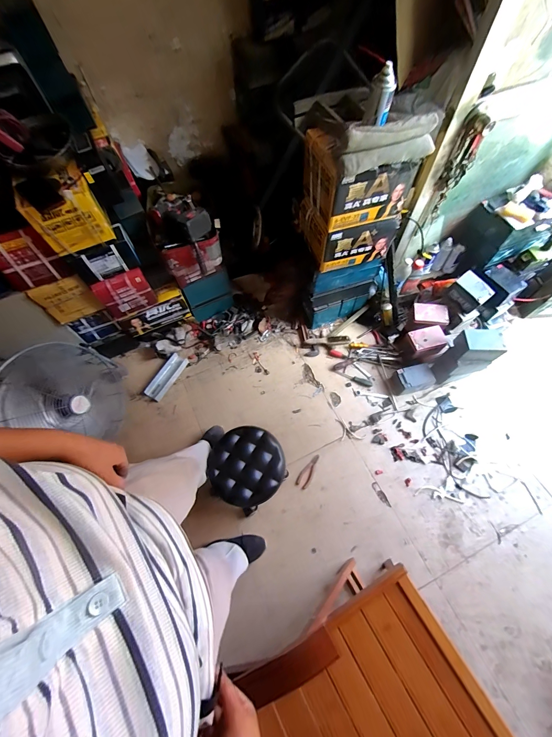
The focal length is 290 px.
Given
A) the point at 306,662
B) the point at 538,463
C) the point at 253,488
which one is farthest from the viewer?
the point at 538,463

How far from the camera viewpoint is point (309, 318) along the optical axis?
5.242 ft

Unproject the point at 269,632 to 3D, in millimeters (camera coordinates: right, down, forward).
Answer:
(-25, 932, 1053)

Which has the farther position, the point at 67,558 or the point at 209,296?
the point at 209,296

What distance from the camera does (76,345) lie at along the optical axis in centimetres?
120.5

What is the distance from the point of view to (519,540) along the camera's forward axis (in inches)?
45.23

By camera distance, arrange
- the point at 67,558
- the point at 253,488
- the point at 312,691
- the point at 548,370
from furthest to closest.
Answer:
1. the point at 548,370
2. the point at 253,488
3. the point at 312,691
4. the point at 67,558

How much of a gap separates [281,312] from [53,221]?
1005 millimetres

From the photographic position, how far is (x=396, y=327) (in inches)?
60.19

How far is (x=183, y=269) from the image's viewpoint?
3.785 feet

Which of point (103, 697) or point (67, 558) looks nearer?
point (103, 697)

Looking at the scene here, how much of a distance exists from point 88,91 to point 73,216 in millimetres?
527

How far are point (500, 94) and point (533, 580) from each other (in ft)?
5.40

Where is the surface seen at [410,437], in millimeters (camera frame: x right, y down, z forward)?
(600, 307, 1323)

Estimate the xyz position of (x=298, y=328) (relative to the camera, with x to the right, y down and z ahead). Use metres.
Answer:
(0.116, -0.215, 1.564)

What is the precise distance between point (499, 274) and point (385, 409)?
828 millimetres

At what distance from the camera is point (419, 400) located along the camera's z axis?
1.39m

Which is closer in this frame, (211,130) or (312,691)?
(312,691)

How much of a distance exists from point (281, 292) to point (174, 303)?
546 millimetres

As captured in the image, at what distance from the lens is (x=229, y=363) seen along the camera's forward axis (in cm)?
150.2

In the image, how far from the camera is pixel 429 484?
123.5 centimetres

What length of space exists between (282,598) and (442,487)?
2.526ft

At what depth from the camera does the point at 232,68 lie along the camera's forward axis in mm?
1163
